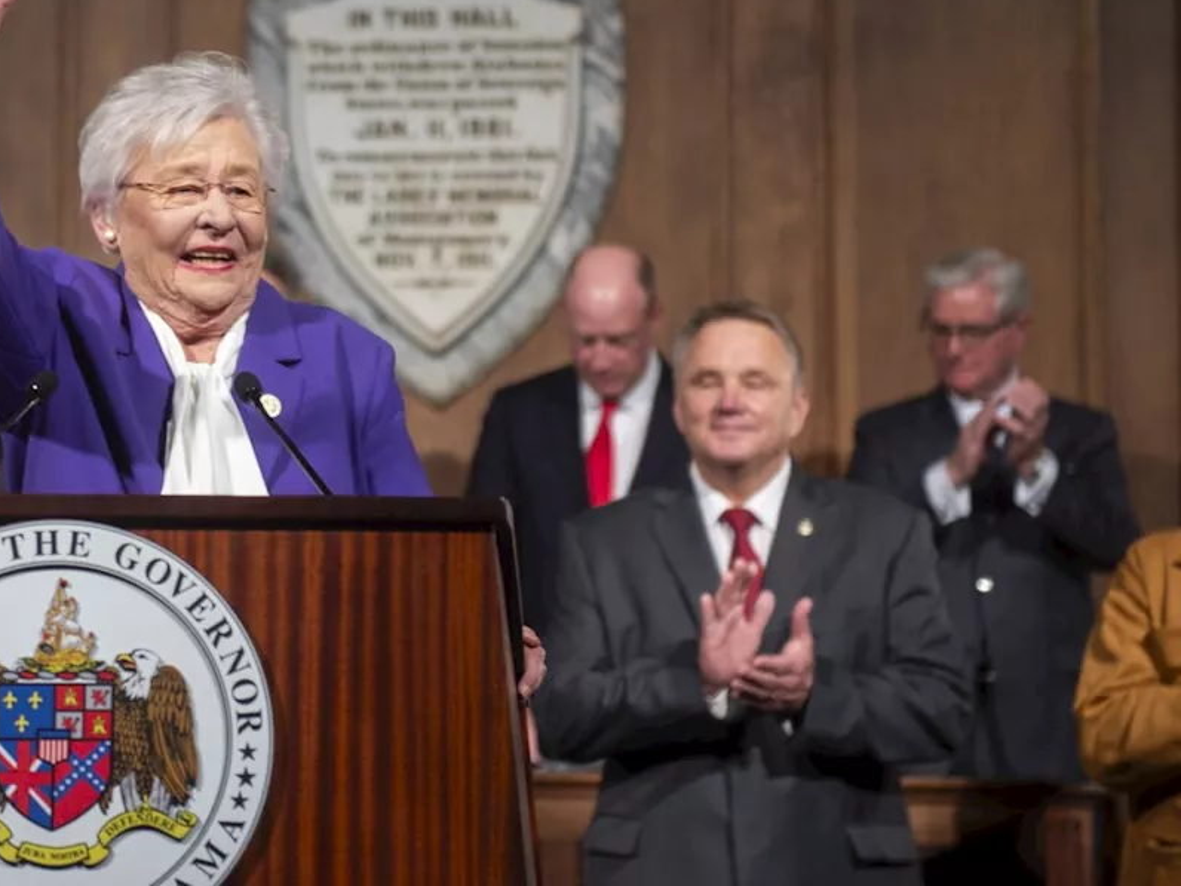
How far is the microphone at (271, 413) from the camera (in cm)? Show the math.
Opposite edges: (232, 378), (333, 493)
True span across the view ≈ 15.9 cm
Span in the image = √((333 − 232)² + (493 − 378)²) = 153 px
Focal length ≈ 4500 px
Depth = focal length × true span / span in the image = 4500 × 15.9 / 153 = 467.6 cm
